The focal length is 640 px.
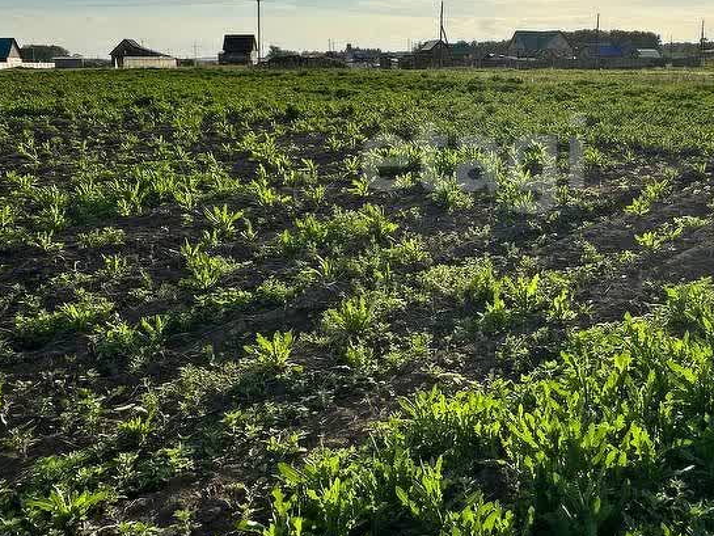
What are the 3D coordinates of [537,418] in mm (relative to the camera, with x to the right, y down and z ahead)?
(1140, 897, 3953)

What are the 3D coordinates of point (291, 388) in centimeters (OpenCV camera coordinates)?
(-45, 91, 551)

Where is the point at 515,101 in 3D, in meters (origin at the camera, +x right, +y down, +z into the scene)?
(6.27, -6.53, 23.50)

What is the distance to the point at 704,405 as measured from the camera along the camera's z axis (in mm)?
3964

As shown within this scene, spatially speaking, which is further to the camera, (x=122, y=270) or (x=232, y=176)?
(x=232, y=176)

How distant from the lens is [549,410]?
4.15 metres

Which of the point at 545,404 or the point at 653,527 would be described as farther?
the point at 545,404

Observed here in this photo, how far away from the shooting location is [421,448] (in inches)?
168

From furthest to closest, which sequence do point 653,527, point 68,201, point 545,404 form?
point 68,201 → point 545,404 → point 653,527

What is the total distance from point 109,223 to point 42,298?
249 cm

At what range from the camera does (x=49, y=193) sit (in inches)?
422

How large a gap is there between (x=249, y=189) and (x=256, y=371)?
562 cm

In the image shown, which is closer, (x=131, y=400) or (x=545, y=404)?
(x=545, y=404)

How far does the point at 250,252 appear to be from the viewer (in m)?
8.57

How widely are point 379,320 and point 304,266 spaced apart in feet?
5.55

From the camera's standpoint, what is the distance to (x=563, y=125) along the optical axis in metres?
16.9

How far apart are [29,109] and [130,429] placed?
61.4 ft

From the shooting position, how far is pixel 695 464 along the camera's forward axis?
3.58 meters

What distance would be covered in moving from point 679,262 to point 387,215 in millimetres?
4327

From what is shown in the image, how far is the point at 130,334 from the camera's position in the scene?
257 inches

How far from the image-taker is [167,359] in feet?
20.4

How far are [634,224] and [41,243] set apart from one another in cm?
784

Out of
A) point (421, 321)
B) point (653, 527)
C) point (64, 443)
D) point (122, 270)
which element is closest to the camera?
point (653, 527)
